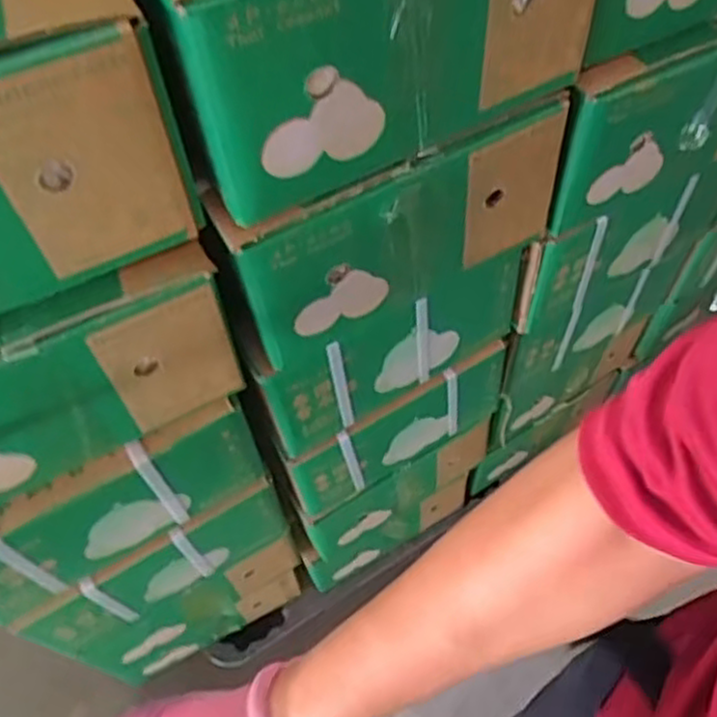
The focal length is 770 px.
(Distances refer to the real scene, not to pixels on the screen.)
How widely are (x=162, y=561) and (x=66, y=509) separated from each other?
7.60 inches

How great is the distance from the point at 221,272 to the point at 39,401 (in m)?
0.147

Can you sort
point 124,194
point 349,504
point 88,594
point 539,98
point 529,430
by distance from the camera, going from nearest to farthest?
1. point 124,194
2. point 539,98
3. point 88,594
4. point 349,504
5. point 529,430

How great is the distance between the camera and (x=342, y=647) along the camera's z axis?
14.10 inches

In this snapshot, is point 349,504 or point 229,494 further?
point 349,504

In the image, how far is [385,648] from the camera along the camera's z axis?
35.2cm

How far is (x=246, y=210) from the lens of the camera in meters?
0.484

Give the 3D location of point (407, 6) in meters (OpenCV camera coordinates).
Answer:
(0.027, -0.194, 0.419)

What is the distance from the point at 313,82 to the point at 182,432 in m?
0.315

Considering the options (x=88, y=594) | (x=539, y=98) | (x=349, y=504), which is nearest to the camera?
(x=539, y=98)

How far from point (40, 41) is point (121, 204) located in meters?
0.111

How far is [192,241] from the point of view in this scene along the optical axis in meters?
0.502

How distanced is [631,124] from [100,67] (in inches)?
16.55

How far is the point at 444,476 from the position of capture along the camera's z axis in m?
1.035

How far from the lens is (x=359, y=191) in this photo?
0.527 m

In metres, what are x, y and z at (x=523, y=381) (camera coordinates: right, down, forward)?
(0.213, 0.030, 0.977)

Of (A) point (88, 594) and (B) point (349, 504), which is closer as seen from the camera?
(A) point (88, 594)

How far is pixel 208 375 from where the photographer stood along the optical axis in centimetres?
59.4

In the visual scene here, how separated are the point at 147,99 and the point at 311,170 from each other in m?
0.115

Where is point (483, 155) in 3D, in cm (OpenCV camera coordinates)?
(9.1, -14.7, 54.9)

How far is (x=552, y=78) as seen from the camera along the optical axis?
0.525m

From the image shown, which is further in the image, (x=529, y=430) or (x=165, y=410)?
(x=529, y=430)

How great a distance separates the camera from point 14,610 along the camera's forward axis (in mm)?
688
